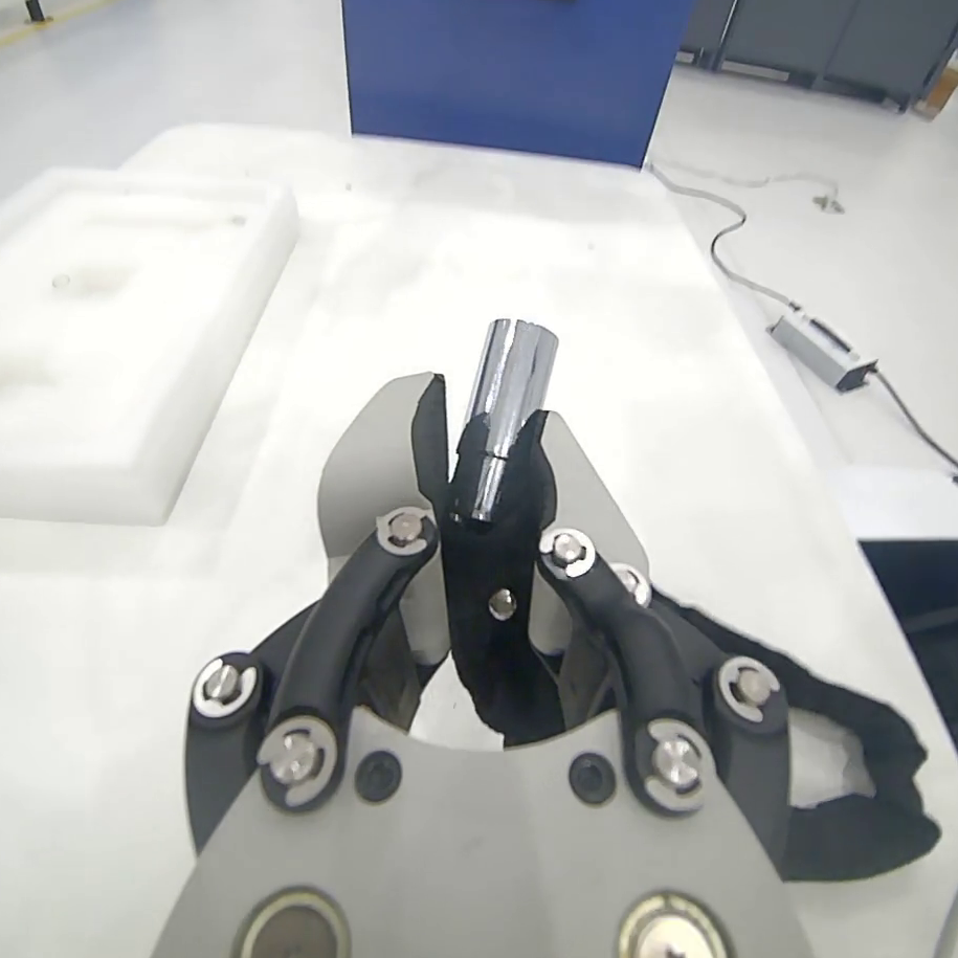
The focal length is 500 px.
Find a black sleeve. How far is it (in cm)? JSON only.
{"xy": [855, 772], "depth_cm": 20.3}
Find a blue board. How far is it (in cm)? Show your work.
Location: (522, 53)
Endpoints: (342, 11), (676, 52)
Span in the image = sqrt((676 - 342)^2 + (52 - 11)^2) = 337 px
Real span ≈ 40.3 cm
Distance from the camera = focal length * real span / span in the image = 500 * 40.3 / 337 = 59.8 cm
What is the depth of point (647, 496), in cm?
29.1
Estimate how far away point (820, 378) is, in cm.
137.7
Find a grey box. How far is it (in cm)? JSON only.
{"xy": [810, 347], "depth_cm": 138.6}
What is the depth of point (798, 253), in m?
1.863
